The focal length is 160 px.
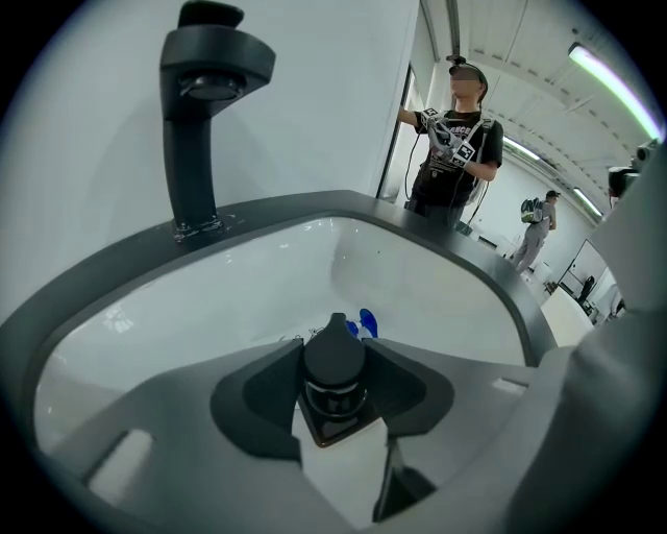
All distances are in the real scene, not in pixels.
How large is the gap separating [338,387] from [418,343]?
180 mm

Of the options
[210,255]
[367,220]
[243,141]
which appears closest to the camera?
[210,255]

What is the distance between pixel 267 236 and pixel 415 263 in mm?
201

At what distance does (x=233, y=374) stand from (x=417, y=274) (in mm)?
233

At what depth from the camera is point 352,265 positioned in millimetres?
255

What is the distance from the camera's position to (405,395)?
0.170 feet

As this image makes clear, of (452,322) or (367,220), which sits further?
(367,220)

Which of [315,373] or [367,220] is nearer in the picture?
[315,373]

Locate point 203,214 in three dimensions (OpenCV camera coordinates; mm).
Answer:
(-128, -50, 124)

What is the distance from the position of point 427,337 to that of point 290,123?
0.394m

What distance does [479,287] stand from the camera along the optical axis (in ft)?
0.551

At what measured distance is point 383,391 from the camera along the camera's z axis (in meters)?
0.065

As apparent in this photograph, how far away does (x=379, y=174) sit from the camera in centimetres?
60.0

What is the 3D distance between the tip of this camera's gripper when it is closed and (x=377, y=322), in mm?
126

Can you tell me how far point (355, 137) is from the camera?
355 mm

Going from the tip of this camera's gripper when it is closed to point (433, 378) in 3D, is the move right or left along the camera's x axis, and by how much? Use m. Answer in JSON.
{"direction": "right", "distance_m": 0.029}

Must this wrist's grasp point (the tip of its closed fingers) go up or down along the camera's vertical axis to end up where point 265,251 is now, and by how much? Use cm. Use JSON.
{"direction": "up", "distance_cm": 6.8}

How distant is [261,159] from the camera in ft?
0.664

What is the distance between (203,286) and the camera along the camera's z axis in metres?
0.109

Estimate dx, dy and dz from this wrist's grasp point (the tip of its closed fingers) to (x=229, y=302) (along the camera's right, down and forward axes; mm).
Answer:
(-106, -18, 20)

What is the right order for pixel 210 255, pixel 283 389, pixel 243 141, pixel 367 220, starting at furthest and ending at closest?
1. pixel 367 220
2. pixel 243 141
3. pixel 210 255
4. pixel 283 389

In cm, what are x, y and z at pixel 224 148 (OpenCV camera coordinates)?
(-14.2, -15.2, 15.1)

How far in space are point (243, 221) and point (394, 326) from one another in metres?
0.238

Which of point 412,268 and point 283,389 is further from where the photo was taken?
point 412,268

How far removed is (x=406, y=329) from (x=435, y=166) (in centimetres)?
83.1

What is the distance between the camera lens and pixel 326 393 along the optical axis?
7.2cm

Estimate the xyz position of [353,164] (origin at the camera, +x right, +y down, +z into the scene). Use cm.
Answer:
(5.7, -29.6, 41.1)
